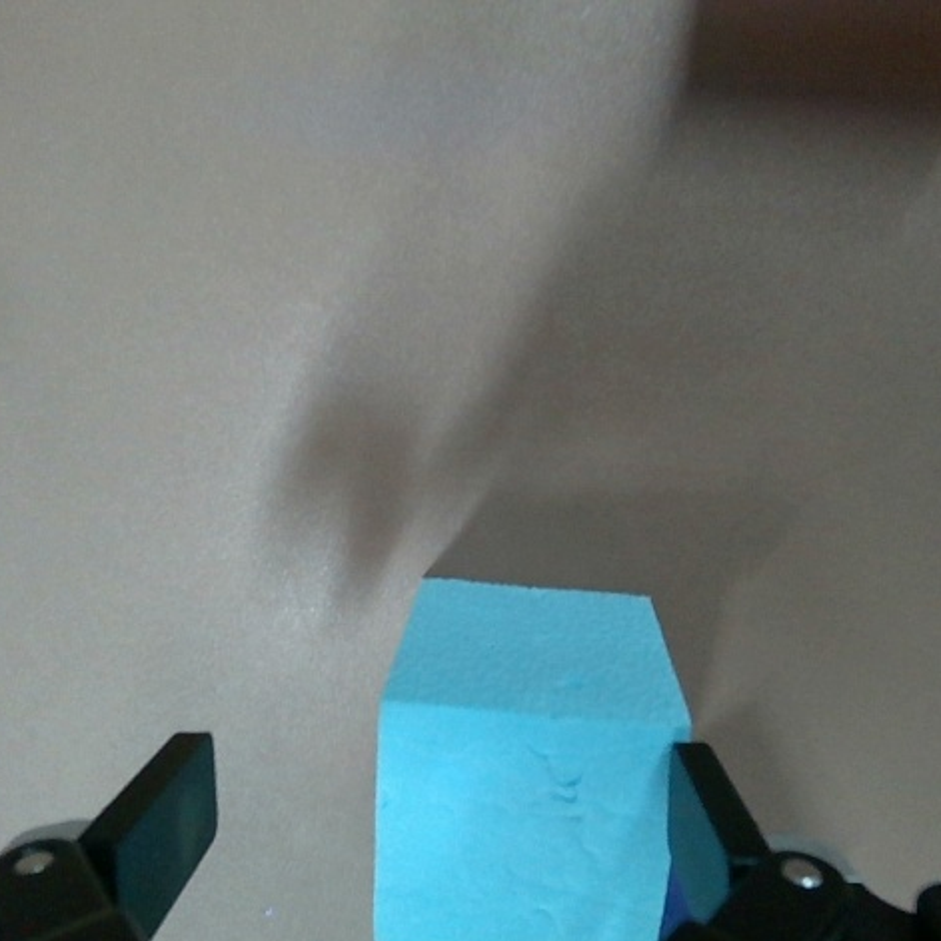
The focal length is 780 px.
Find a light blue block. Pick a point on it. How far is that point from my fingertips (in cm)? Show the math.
Where the fingertips would meet: pixel (443, 780), depth: about 16.4 cm
Light blue block: pixel (532, 718), depth: about 14.1 cm
Forward = object depth - fingertip depth = 14.1 - 16.4 = -2.3 cm
Right of the fingertips: about 1.8 cm
Down from the fingertips: about -2.0 cm
Straight-line distance = sqrt(forward^2 + right^2 + down^2) = sqrt((-2.3)^2 + 1.8^2 + (-2.0)^2) = 3.5 cm
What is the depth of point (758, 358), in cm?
18.1
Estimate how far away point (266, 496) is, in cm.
19.6
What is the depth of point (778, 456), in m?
0.187
